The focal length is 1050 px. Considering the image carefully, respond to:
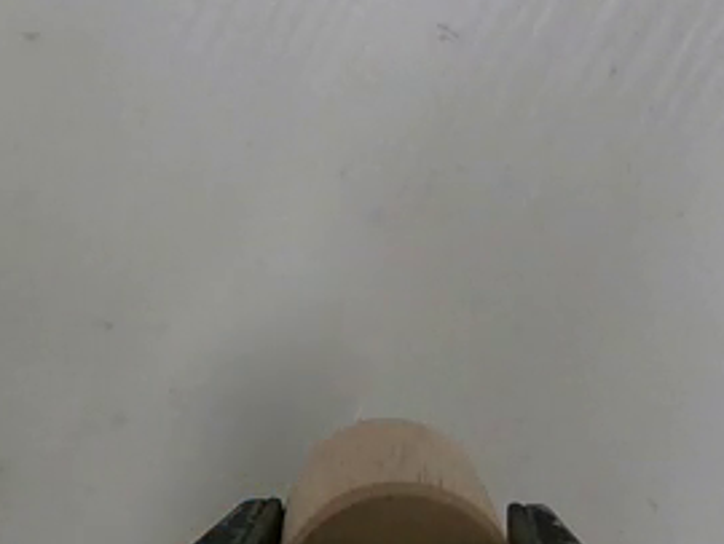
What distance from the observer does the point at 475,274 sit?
192mm

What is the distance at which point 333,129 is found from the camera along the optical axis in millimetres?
188

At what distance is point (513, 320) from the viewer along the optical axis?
0.194m

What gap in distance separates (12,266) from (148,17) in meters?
0.051

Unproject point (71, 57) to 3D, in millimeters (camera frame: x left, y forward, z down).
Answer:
(49, 187, -36)

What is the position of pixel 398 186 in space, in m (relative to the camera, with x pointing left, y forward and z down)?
(-0.007, 0.190, -0.015)

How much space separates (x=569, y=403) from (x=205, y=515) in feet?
0.244

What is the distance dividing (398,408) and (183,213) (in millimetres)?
53

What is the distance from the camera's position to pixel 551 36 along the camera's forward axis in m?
0.183

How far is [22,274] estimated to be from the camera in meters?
0.195

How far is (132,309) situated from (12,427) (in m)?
0.034

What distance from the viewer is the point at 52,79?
188mm

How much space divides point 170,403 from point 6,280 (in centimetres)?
3.7

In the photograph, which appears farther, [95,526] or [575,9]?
[95,526]

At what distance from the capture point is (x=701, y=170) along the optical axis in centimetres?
18.7

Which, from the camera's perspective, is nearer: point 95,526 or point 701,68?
point 701,68

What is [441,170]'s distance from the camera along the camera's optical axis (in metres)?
0.189

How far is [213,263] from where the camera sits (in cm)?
19.4

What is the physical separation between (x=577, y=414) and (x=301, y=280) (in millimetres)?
58

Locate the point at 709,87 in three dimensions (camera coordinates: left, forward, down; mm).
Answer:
(-60, 184, -32)
